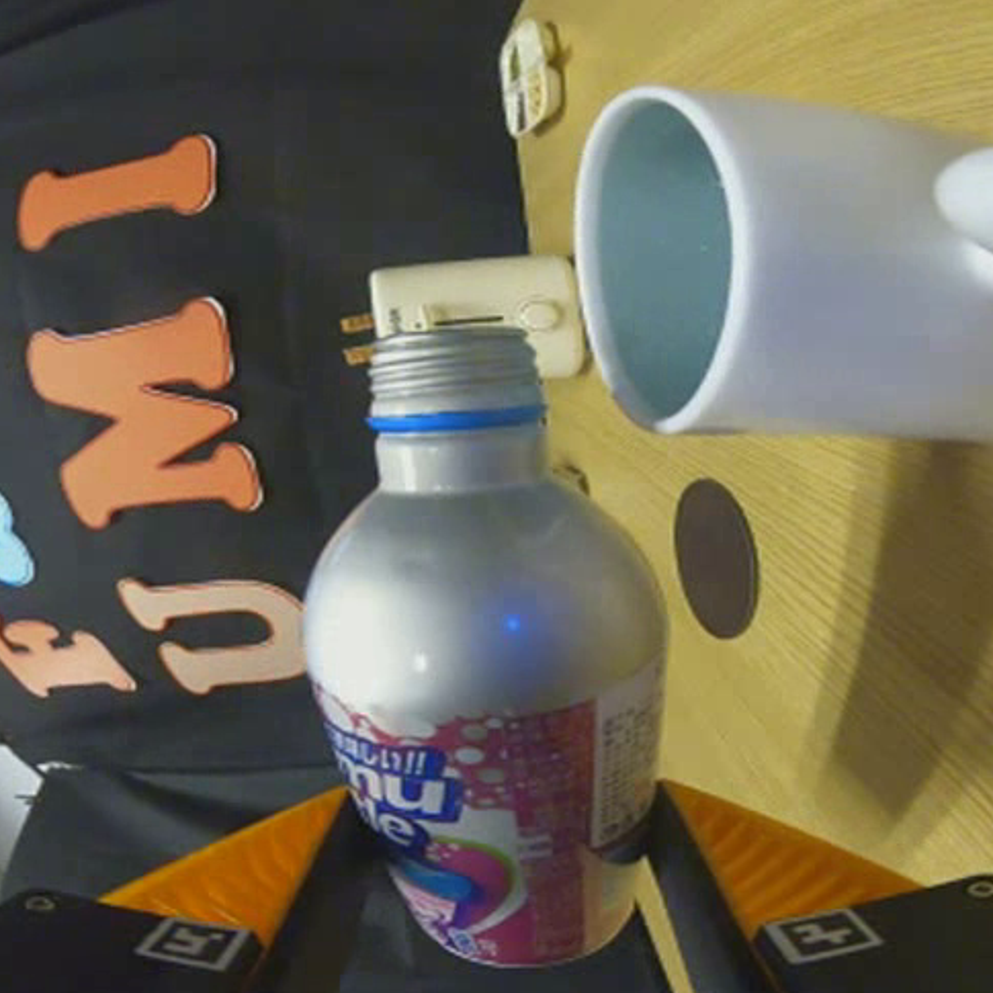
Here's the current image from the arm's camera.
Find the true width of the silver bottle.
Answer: 0.06 metres
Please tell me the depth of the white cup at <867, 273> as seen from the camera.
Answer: 0.07 metres
